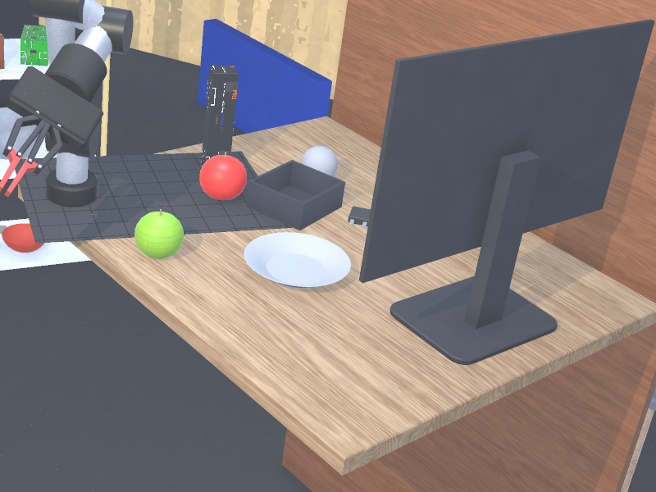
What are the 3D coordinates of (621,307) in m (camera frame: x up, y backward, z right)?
(-0.098, -1.800, 0.466)

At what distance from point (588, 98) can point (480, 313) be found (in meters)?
0.35

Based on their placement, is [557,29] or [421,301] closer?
[421,301]

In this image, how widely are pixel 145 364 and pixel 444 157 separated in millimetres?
1800

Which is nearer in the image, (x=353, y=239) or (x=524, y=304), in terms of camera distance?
(x=524, y=304)

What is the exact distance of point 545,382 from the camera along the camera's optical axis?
6.827ft

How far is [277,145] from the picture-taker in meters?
2.17

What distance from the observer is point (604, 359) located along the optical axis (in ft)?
6.44

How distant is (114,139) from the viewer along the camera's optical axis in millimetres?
4326

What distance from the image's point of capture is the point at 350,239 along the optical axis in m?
1.88

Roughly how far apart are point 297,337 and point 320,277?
0.17 m

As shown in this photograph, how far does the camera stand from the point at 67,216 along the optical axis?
1.82m

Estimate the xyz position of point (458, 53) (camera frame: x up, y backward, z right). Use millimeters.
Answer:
(238, -1403, 162)

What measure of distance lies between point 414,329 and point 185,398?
1458 millimetres

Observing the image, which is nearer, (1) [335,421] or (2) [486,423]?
(1) [335,421]

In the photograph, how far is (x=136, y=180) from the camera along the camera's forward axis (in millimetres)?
1964

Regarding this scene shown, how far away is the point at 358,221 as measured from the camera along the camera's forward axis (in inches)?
75.86
